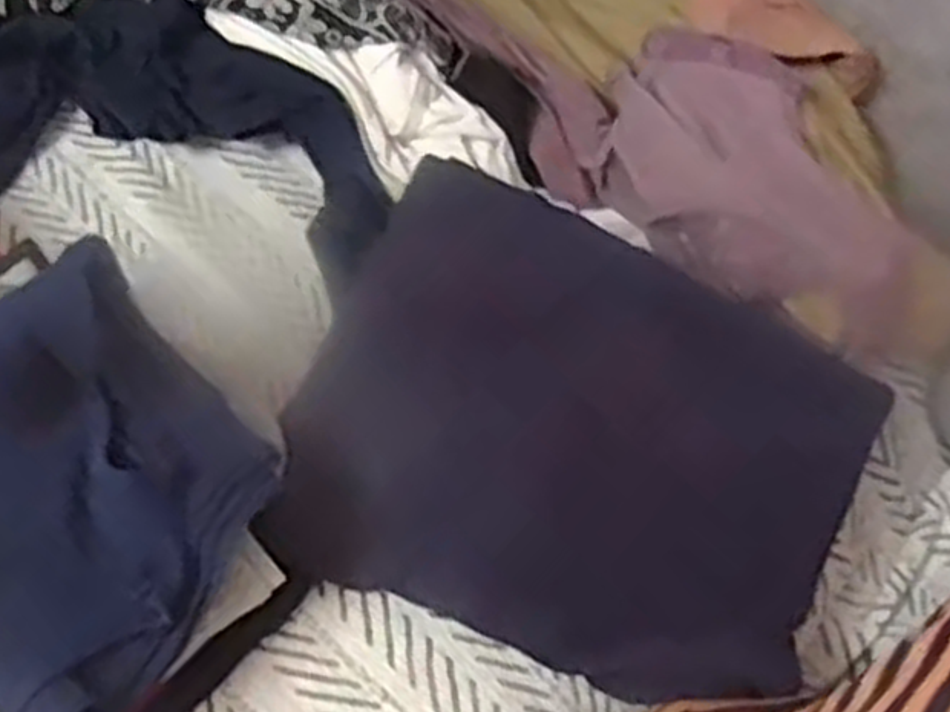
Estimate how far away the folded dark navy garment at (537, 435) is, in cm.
55.3
